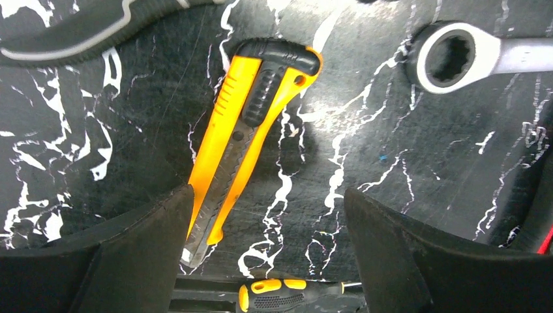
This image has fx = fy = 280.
What's nearer the camera in this picture, point (66, 259) or point (367, 59)? Point (66, 259) is closer to the camera.
farther from camera: point (475, 225) than point (360, 130)? (Y/N) Y.
what is distance between point (475, 225) and point (70, 75)
(Unit: inches) No need to be exact. Best guess: 11 in.
So how far away from us is point (192, 203) in this picture in inches? No need to be exact. About 6 in.
What is the depth value of point (70, 75) in inches? No need to be exact. The camera is 5 in from point (70, 75).
